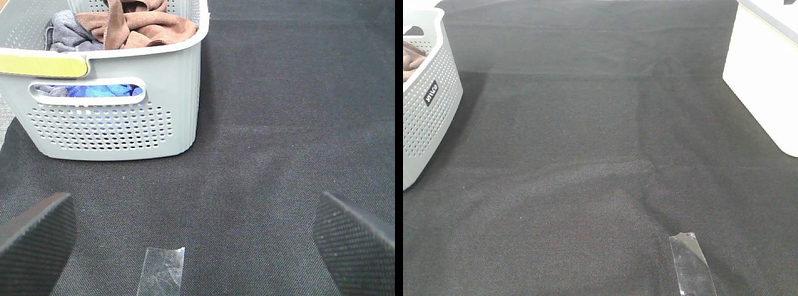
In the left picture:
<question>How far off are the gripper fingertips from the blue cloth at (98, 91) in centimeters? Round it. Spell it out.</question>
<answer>thirty-two centimetres</answer>
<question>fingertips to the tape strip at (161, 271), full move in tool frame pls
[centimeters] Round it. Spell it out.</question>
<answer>left by four centimetres, down by nineteen centimetres, forward by sixteen centimetres</answer>
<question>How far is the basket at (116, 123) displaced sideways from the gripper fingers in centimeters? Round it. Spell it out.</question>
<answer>left by nine centimetres</answer>
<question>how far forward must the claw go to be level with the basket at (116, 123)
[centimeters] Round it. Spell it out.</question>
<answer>twenty-five centimetres</answer>
